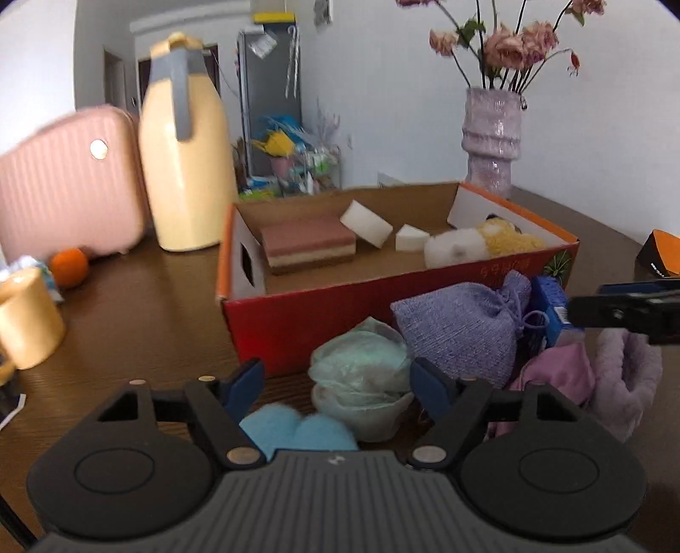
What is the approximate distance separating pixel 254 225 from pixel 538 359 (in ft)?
1.116

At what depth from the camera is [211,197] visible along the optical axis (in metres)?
0.403

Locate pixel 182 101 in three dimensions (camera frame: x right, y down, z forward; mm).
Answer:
(-185, -216, 297)

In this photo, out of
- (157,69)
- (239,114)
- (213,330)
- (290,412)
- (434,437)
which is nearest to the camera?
(434,437)

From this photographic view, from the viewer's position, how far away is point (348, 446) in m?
0.142

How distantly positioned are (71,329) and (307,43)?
9.197ft

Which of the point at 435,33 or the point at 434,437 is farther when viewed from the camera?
the point at 435,33

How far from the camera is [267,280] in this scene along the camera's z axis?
33.8 centimetres

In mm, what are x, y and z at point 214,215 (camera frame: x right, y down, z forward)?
(-174, -96, 418)

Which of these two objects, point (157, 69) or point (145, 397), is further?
point (157, 69)

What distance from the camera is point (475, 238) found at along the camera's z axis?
30.4 centimetres

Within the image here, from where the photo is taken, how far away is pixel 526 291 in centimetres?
21.6

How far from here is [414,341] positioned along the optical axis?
0.163 metres

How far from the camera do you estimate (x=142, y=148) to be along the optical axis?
35.1cm

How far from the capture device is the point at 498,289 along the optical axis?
230mm

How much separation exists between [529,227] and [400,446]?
11.21 inches

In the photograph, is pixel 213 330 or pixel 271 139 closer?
pixel 213 330

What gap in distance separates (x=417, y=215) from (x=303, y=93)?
8.909 ft

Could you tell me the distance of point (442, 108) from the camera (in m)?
1.016

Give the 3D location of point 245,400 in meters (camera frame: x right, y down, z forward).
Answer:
(-0.036, 0.045, 0.114)

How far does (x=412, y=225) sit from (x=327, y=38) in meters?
2.118

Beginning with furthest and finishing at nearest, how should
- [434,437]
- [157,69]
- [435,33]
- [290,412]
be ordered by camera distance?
[435,33] > [157,69] > [290,412] > [434,437]

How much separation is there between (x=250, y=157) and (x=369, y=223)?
2829 millimetres
